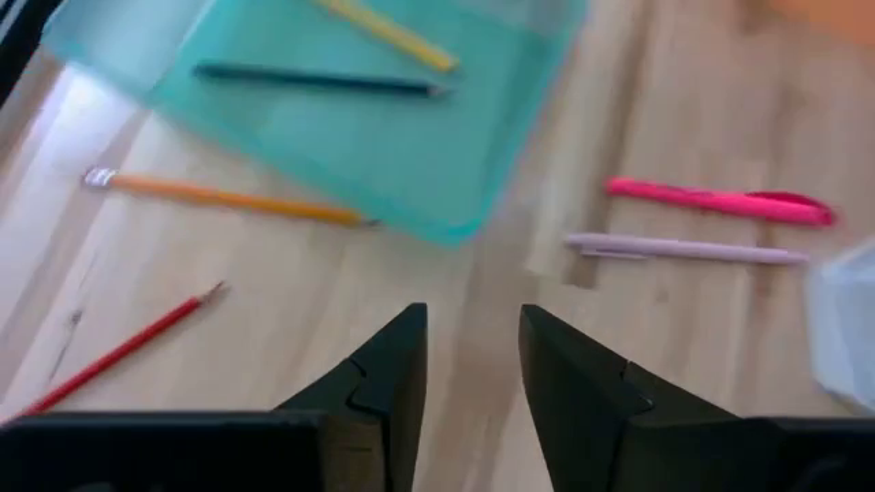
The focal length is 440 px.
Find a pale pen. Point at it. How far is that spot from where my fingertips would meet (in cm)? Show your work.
Where the fingertips would meet: at (481, 327), depth ≈ 11.0 cm
Pale pen: at (682, 250), depth ≈ 26.7 cm
Forward = object depth - fingertip depth = 26.7 - 11.0 = 15.7 cm
Right of the fingertips ≈ 13.7 cm
Down from the fingertips ≈ -1.8 cm
Straight-line distance = √(forward² + right² + down²) = √(15.7² + 13.7² + (-1.8)²) = 20.9 cm
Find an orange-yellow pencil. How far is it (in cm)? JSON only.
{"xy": [226, 200], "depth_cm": 27.9}
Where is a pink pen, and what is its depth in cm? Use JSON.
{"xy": [718, 205], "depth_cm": 27.1}
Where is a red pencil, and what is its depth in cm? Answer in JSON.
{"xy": [120, 351], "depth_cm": 25.8}
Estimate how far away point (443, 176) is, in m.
0.283
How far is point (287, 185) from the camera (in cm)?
28.2
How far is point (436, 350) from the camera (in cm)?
25.9
